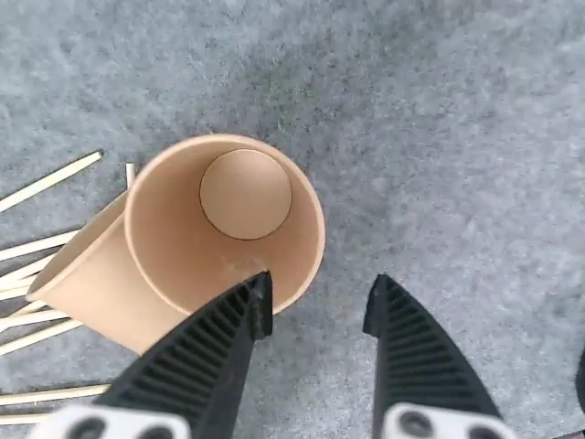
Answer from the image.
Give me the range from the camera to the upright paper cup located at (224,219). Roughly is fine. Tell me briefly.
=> Somewhere near 243 mm.
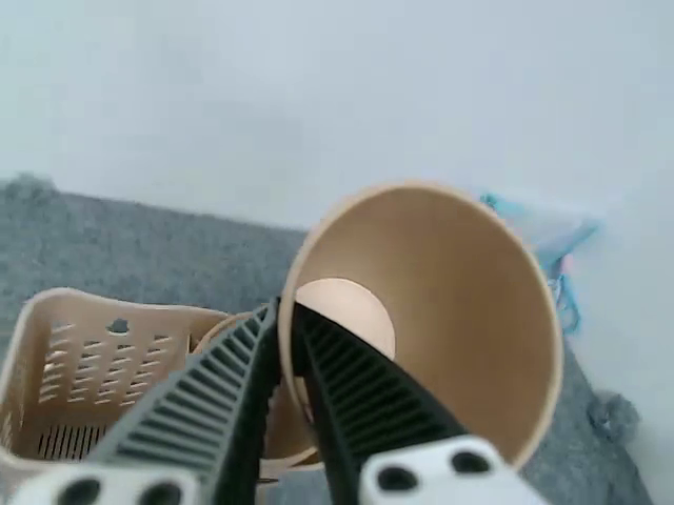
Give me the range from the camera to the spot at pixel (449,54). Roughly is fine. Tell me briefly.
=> Somewhere near 416 mm.
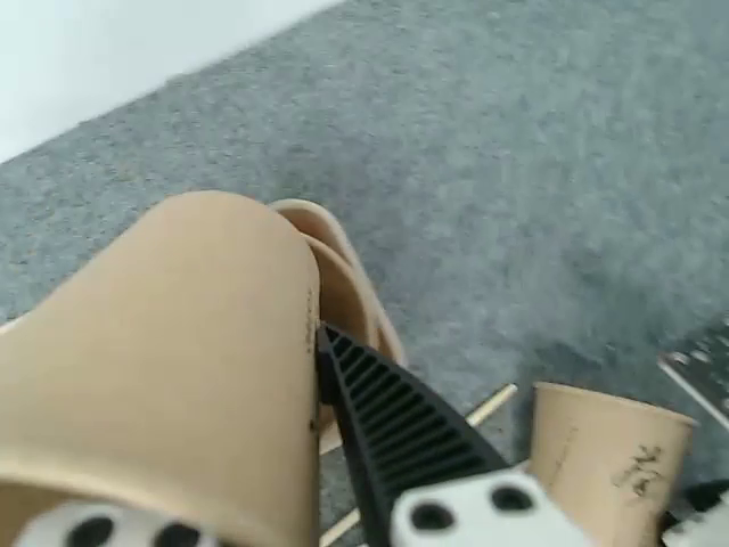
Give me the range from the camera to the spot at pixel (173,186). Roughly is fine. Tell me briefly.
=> Somewhere near 325 mm.
